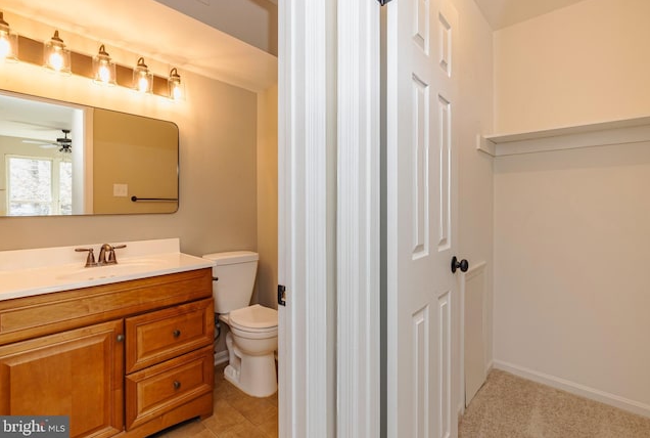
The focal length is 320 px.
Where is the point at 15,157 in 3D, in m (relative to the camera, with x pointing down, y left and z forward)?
(-0.32, 1.62, 1.67)

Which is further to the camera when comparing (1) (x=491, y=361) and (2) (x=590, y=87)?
(1) (x=491, y=361)

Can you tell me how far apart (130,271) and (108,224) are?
0.53 meters

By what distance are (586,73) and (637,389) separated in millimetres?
1814

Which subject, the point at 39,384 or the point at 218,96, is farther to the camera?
the point at 218,96

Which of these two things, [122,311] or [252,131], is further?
[252,131]

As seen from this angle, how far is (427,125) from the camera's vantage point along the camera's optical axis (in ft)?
3.69

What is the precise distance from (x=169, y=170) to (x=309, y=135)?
1.68 metres

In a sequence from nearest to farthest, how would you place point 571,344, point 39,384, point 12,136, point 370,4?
point 370,4 → point 39,384 → point 12,136 → point 571,344

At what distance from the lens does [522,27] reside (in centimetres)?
207

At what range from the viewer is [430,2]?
1146mm

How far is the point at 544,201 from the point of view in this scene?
2.04m

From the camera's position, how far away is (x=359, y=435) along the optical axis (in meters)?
0.90

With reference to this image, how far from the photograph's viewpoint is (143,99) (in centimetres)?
209

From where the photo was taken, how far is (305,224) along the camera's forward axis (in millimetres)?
901

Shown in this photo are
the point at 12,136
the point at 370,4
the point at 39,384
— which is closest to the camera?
the point at 370,4

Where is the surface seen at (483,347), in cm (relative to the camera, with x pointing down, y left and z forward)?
(84, -104, 209)

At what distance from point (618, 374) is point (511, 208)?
110 centimetres

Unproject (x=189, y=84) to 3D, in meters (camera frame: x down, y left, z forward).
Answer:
(-0.97, 0.97, 2.29)

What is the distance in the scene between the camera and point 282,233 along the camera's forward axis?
97cm

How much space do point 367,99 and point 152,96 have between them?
1.84 m

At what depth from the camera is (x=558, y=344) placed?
2.02 m

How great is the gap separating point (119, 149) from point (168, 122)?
14.4 inches
